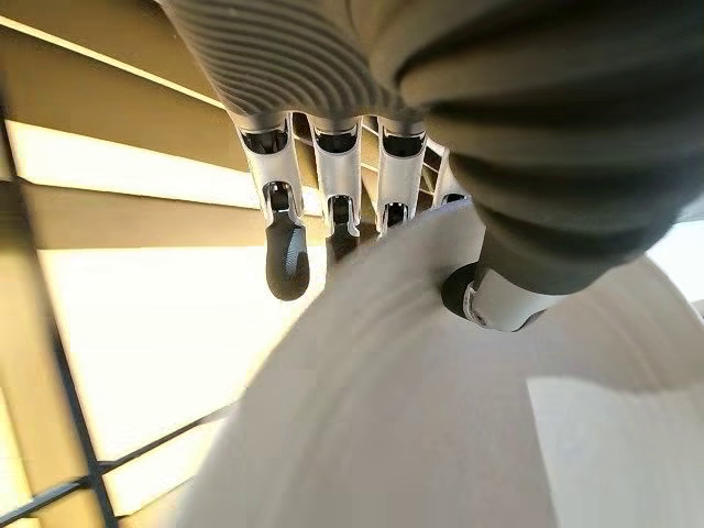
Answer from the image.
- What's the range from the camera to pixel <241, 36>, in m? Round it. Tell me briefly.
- Pixel <241, 36> appears at a camera distance of 0.07 m.
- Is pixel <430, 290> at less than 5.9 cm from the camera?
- No.
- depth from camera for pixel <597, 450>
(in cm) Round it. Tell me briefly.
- Pixel <597, 450> is at a depth of 15 cm.
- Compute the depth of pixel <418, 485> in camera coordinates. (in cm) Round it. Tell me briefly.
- Pixel <418, 485> sits 12 cm from the camera.
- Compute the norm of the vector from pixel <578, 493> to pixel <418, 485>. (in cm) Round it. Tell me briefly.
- Pixel <418, 485> lies at a distance from pixel <578, 493> of about 7 cm.
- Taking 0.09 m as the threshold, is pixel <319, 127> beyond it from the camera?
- Yes.
